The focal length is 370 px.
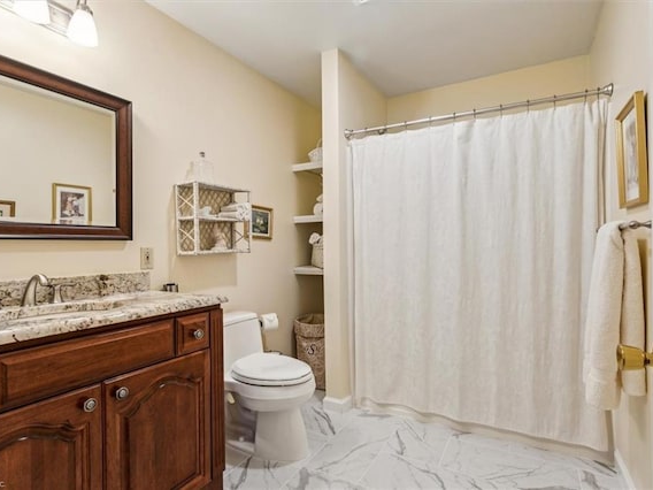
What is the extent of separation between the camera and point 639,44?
1294mm

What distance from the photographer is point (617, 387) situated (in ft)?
4.47

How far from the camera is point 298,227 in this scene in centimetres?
303

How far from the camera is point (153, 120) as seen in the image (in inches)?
75.6

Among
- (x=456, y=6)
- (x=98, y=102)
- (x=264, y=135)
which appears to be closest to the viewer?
(x=98, y=102)

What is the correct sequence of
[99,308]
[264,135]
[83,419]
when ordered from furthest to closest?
1. [264,135]
2. [99,308]
3. [83,419]

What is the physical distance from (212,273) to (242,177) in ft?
2.18

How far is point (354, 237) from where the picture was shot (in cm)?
249

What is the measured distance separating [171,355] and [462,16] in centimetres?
225

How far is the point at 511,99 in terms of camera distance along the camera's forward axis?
2736 mm

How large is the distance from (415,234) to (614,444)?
1.44m

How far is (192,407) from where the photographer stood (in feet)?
4.76

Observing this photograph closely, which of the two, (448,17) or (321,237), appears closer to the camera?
(448,17)

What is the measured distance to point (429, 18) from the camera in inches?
81.8

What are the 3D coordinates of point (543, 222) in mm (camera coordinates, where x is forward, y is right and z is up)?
(1941, 1147, 119)

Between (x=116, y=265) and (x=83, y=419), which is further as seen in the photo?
(x=116, y=265)

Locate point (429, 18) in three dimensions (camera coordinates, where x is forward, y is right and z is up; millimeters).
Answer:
(2077, 580, 1271)

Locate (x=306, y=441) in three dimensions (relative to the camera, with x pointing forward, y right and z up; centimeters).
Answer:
(195, -10, -103)

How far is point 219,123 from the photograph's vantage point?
231 centimetres

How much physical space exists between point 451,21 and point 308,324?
216 cm

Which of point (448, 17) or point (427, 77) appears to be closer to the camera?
point (448, 17)

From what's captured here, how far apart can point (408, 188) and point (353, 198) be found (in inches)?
15.1

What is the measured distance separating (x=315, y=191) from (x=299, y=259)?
2.10ft
